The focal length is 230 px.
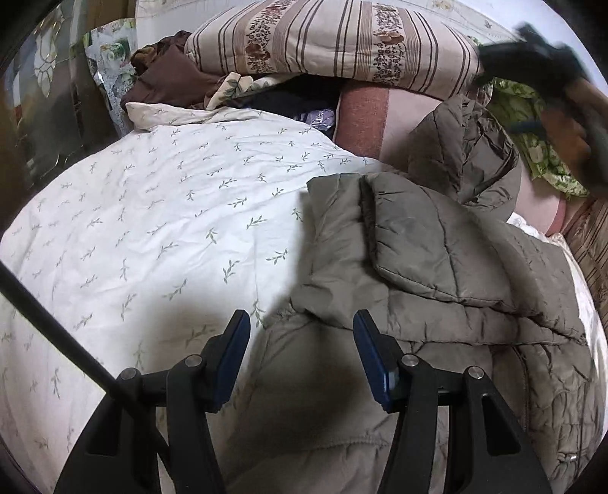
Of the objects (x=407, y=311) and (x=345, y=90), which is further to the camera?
(x=345, y=90)

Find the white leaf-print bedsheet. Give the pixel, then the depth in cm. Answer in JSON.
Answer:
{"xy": [152, 228], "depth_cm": 23.2}

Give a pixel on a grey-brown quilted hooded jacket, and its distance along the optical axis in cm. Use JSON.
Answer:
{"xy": [437, 266], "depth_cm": 15.5}

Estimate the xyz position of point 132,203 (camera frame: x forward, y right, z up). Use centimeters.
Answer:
(25.8, -23.6, 7.0)

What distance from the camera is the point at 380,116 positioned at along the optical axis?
0.419m

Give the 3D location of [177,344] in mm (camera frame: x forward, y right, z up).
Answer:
(150, -95, -68)

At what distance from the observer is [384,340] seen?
3.33 inches

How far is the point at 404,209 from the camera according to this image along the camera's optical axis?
174mm

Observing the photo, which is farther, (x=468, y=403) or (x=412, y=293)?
(x=412, y=293)

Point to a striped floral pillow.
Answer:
[334, 42]

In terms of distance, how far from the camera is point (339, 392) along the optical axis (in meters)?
0.119

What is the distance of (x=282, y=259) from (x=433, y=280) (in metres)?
0.138

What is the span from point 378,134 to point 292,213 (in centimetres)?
31.4

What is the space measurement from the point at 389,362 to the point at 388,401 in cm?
1.5

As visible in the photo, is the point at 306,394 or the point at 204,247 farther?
the point at 204,247

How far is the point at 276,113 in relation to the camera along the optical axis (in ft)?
1.576

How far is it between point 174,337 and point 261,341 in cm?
6.9

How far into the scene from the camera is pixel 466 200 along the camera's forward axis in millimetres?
336

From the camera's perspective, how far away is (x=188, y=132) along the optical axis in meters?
0.405

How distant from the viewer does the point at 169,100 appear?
0.394 m
